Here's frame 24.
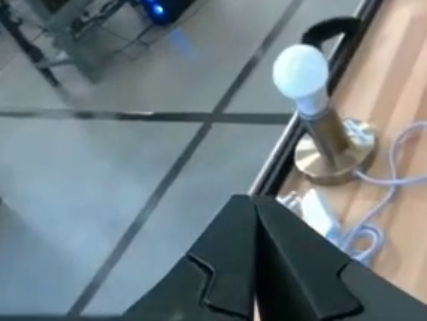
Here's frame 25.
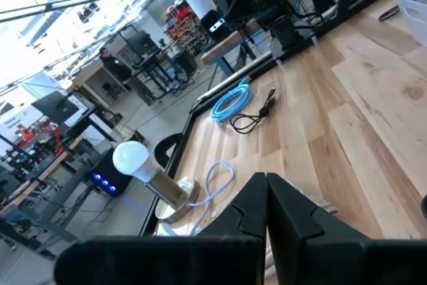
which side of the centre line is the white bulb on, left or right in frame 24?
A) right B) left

A

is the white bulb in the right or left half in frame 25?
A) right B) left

B

